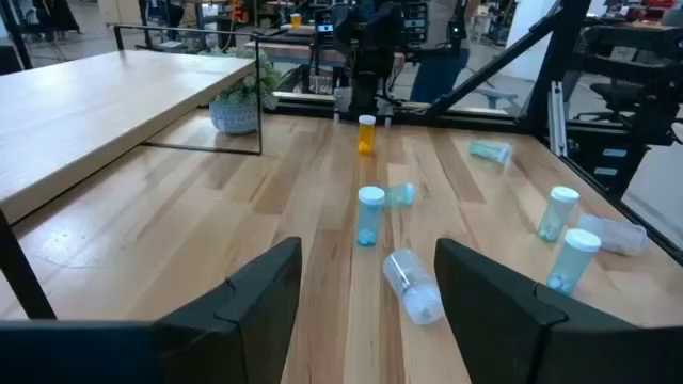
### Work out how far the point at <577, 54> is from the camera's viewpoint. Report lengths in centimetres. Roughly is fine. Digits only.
70

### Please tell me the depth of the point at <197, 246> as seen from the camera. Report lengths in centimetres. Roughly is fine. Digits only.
35

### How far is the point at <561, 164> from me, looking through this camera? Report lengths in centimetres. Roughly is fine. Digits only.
60

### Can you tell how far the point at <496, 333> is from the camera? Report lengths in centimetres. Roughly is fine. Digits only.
7

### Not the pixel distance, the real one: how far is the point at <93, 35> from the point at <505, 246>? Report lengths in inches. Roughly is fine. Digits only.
264

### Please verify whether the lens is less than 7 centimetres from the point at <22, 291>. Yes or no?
no

